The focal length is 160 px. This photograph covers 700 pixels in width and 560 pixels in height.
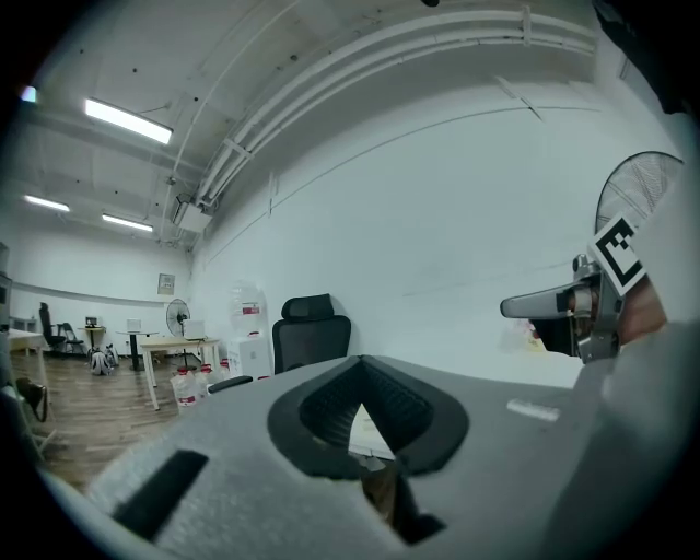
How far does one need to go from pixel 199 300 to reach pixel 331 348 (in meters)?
3.583

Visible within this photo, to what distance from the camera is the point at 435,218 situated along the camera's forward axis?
79.3 centimetres

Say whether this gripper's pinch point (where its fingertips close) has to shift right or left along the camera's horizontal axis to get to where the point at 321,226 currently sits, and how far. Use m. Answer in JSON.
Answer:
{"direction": "left", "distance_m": 0.242}

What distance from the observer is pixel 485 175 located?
66.6 cm

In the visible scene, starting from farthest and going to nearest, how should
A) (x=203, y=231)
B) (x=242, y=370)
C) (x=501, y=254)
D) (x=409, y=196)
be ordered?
(x=203, y=231) → (x=242, y=370) → (x=409, y=196) → (x=501, y=254)

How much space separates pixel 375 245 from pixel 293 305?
0.643 meters

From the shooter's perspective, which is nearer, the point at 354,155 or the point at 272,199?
the point at 354,155

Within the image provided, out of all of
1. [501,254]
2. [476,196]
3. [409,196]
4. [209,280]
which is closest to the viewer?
[501,254]

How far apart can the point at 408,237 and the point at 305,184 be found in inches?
42.27

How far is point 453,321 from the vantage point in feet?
2.305

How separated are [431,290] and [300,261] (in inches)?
37.16

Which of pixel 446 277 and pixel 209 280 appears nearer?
pixel 446 277

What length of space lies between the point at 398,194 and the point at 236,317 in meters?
1.554

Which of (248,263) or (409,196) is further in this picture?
(248,263)

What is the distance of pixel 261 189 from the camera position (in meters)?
1.763

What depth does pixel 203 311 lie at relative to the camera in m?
2.477

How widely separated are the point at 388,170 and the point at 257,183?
1870 millimetres

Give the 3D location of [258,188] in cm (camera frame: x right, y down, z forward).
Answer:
(-122.2, -116.6, 182.1)

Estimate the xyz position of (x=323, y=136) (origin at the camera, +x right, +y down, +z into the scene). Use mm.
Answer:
(-297, -1428, 1340)

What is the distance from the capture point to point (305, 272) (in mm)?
1196

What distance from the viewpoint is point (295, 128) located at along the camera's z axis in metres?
1.652

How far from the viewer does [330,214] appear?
3.752 ft

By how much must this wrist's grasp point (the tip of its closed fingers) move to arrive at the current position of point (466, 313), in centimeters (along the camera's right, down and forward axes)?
(52.6, 11.2, 56.7)

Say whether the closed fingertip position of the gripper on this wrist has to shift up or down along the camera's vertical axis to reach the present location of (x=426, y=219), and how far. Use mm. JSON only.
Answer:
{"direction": "up", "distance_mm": 371}

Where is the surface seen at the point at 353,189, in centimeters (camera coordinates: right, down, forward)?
(0.7, -61.9, 107.2)

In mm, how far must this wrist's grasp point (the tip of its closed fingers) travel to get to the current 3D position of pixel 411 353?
803

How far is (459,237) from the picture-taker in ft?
2.382
